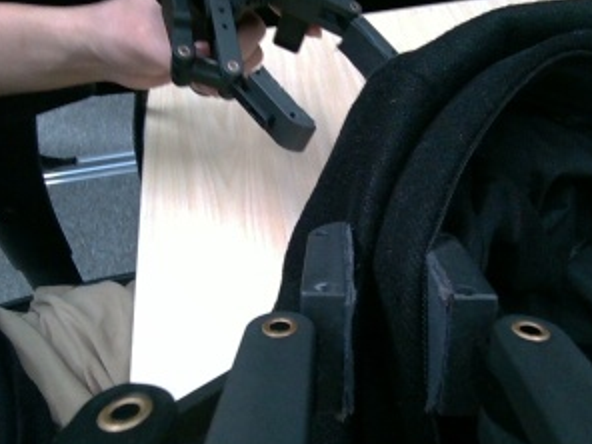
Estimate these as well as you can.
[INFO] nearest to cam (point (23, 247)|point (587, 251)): Point (587, 251)
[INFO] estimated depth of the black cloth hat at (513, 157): 142 mm
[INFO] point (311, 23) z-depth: 255 mm
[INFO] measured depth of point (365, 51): 251 mm
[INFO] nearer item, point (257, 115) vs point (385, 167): Point (385, 167)
